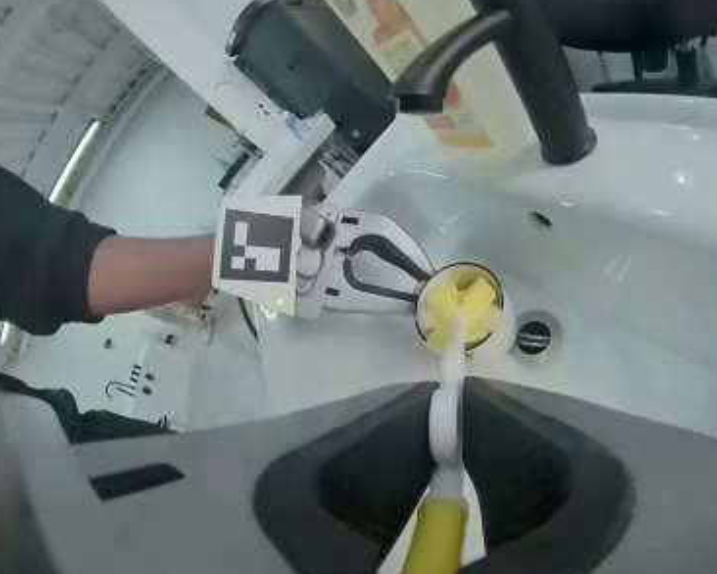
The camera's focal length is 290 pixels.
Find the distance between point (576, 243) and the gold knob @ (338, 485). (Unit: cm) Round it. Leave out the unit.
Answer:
No gold knob visible
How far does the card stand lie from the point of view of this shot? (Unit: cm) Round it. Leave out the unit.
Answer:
Card stand not found
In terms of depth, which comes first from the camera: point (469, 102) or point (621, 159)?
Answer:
point (621, 159)
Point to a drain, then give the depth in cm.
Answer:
(533, 335), 26 centimeters
